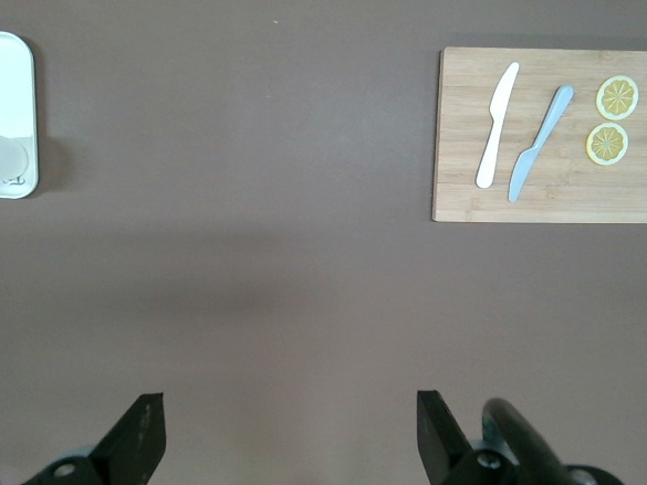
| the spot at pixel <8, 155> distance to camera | 56 centimetres |
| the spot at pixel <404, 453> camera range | 69 centimetres |
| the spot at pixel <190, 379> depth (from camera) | 66 centimetres |
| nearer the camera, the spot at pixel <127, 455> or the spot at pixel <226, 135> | The spot at pixel <127, 455> |
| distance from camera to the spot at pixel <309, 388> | 67 centimetres |
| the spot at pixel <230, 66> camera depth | 58 centimetres |
